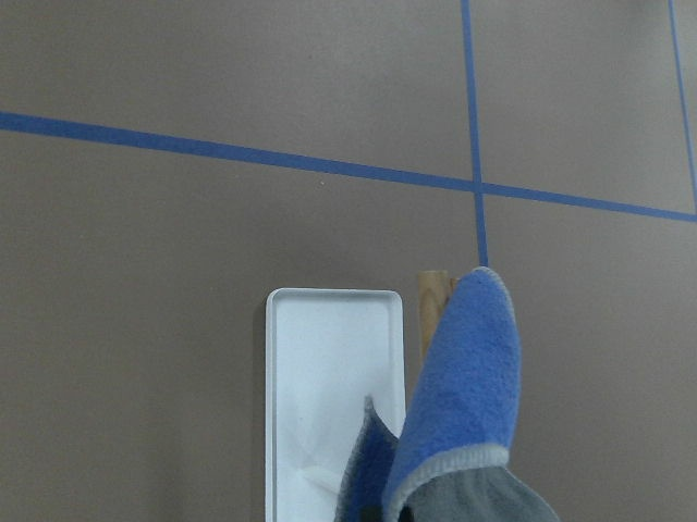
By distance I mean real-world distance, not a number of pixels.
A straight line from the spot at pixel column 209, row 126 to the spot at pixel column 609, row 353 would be 17.7 in long.
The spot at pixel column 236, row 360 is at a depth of 12.6 in.
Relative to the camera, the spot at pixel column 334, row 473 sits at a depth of 13.5 in.
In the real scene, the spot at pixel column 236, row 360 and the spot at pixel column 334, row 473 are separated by 4.1 in, point to point.
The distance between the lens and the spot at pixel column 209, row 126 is 12.8 in.
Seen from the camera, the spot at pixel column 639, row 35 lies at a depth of 24.9 in.
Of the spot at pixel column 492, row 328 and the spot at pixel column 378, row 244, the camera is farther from the spot at pixel column 378, row 244.
